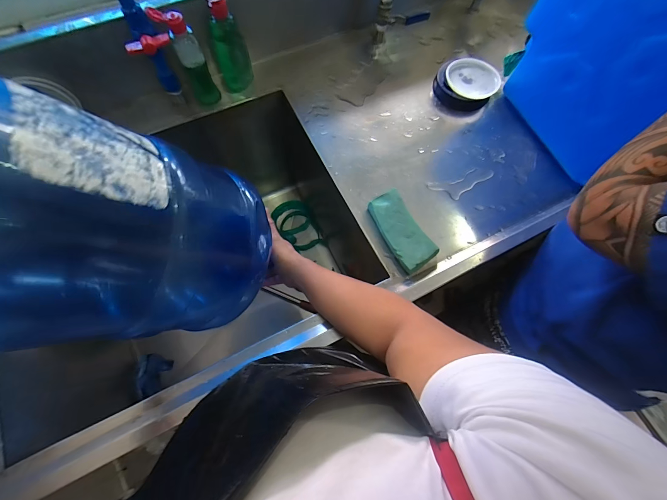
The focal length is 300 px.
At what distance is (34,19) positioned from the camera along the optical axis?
50.5 centimetres

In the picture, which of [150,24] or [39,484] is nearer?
[39,484]

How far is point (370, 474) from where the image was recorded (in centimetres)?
15.6

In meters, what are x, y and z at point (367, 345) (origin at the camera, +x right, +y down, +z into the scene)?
(0.044, 0.123, 0.387)

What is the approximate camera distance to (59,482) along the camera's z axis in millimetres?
395

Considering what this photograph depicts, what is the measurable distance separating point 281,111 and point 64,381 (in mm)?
809

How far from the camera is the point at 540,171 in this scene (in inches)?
22.89

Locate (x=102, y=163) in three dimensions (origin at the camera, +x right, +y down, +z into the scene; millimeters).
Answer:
(-201, -75, 262)

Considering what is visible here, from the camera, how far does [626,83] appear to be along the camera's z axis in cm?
41.1

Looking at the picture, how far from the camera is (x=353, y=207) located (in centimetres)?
55.2

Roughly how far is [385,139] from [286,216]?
0.441 meters

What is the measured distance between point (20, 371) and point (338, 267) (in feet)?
2.208

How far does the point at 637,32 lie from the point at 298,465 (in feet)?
2.019

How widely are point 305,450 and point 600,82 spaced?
0.609 m

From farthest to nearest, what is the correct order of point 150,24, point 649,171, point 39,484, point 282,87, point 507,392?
point 282,87, point 150,24, point 39,484, point 649,171, point 507,392

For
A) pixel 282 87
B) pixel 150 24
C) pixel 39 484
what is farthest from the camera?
pixel 282 87

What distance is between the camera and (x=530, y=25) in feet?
1.725

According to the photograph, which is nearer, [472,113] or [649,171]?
[649,171]

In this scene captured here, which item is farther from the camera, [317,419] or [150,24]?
[150,24]

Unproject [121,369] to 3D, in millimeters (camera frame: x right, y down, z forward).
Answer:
(-501, 282, 709)

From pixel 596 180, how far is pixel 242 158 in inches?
35.08

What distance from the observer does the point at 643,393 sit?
1.256 feet

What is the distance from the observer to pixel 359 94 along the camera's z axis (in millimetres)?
634
